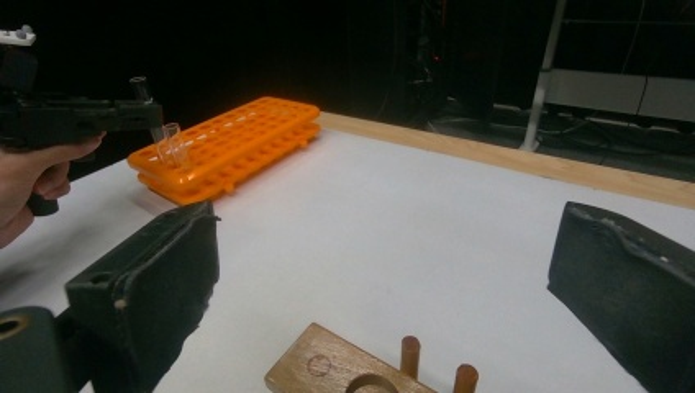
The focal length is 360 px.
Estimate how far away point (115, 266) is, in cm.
6.1
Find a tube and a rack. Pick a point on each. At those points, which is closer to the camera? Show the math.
Tube: at (172, 141), depth: about 39.3 cm
Rack: at (233, 136), depth: about 47.0 cm
Comparison: 39.3 < 47.0
Closer: tube
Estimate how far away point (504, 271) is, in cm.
30.6
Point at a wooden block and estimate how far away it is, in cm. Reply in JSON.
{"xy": [323, 367], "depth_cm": 15.7}
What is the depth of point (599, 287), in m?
0.07
